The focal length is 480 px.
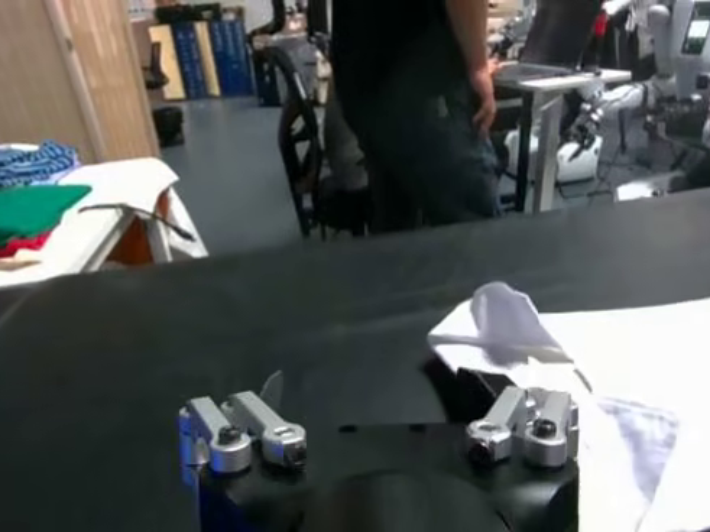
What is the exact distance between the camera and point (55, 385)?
412 millimetres

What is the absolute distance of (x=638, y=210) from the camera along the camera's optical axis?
611mm

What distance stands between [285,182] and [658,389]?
3.17 meters

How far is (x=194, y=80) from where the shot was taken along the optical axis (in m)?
6.08

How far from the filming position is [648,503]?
252mm

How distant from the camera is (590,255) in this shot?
525 mm

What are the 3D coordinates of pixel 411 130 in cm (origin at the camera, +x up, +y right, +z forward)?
(31.1, 13.0, 109.7)

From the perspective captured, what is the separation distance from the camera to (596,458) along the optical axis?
27.5 centimetres

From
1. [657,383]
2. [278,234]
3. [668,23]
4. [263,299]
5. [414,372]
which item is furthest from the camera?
[278,234]

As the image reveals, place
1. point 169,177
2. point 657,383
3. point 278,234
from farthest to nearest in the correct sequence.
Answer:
point 278,234, point 169,177, point 657,383

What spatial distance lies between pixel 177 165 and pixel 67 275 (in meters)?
3.72

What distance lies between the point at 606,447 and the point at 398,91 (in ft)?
3.04

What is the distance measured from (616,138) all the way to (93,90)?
11.309 ft

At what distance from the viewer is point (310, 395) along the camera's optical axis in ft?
1.24

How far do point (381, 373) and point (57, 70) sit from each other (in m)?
1.97

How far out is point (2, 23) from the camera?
1.69m

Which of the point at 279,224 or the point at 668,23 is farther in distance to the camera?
the point at 279,224

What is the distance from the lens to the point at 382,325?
0.45 meters

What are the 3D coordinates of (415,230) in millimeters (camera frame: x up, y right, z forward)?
(45, 78, 614)

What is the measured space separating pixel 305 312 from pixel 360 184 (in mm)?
1252

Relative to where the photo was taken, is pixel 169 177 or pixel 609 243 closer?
pixel 609 243

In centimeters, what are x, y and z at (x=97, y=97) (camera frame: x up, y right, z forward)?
(67.8, -103.8, 189.7)
